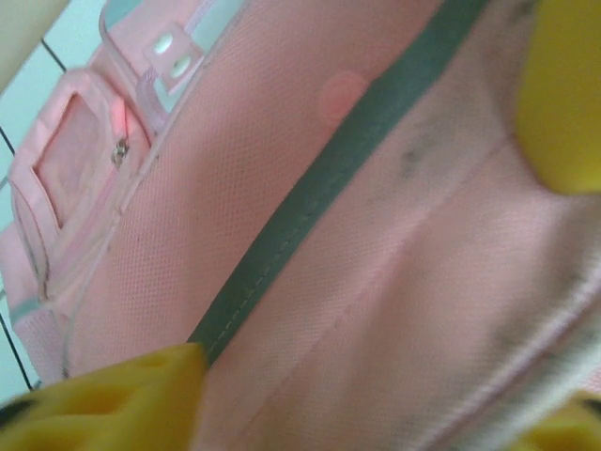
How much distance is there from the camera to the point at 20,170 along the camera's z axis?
0.887ft

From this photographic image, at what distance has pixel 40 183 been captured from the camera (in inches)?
10.11

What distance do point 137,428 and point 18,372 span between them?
13.61 inches

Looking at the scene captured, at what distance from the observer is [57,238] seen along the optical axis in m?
0.233

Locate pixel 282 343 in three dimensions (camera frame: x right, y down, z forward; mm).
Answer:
(-5, 33, 106)

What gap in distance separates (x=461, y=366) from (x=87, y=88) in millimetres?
264

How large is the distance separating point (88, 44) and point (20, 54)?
0.331 feet

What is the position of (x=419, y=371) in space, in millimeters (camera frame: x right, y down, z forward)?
(26, 31, 79)

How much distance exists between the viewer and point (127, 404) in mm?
64

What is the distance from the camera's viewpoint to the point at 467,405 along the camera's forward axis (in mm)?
68

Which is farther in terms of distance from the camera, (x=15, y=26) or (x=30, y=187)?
(x=15, y=26)

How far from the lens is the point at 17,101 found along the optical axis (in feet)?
1.299

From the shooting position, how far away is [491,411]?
6.3 centimetres

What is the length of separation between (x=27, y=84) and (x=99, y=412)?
45.1 centimetres

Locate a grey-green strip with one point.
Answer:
(310, 208)

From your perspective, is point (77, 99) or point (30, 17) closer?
point (77, 99)

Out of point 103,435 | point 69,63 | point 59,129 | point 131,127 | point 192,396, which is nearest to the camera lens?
point 103,435

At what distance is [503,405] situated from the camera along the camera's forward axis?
6.2cm
